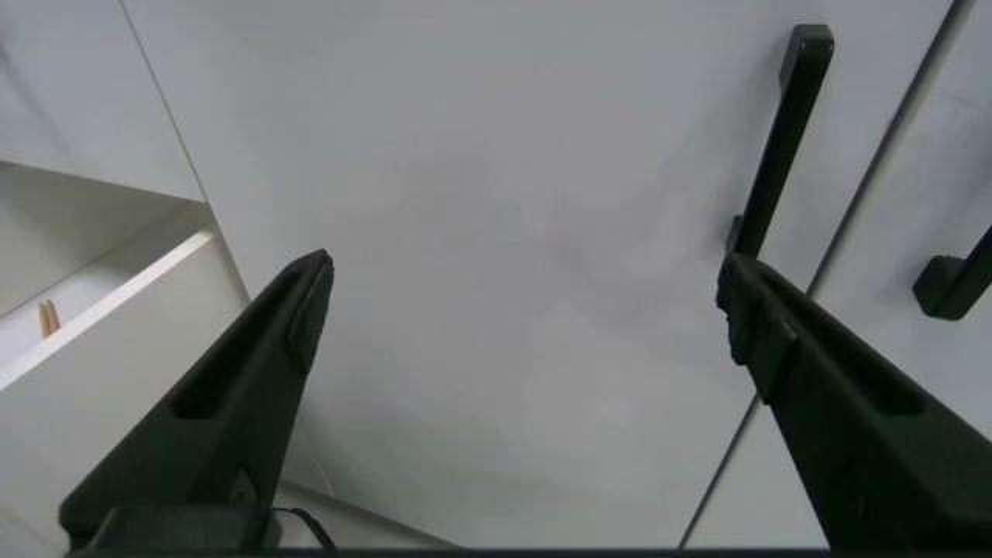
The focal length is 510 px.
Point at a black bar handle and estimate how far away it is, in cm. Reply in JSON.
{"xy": [952, 281], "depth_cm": 21.2}
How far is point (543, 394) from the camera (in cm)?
36.2
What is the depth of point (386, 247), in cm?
32.4
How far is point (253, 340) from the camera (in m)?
0.092
